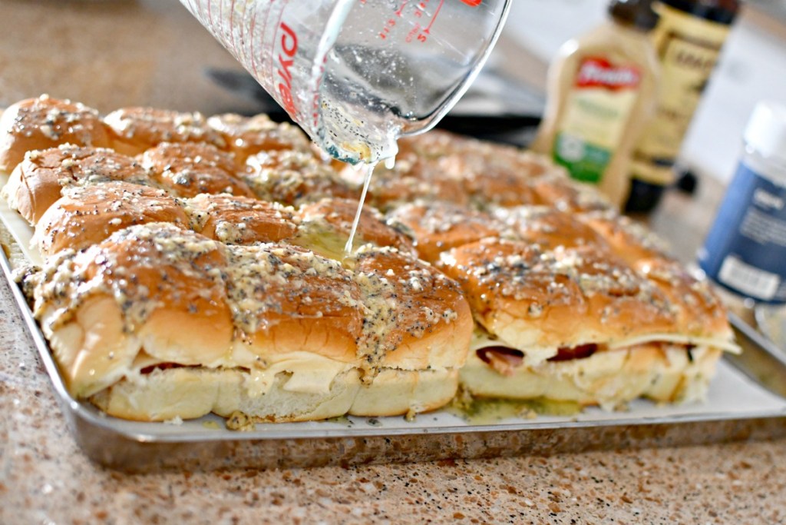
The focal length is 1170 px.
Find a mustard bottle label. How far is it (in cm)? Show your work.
Pixel: (595, 117)
Edge pixels: (575, 177), (614, 64)
Apparent size = √((614 − 575)² + (177 − 64)²) = 120 px
True size ≈ 8.8 cm
Depth = focal length × true size / apparent size = 1170 × 8.8 / 120 = 85.8 cm
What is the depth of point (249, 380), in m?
0.538
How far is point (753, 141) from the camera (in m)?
0.757
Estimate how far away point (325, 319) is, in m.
0.545
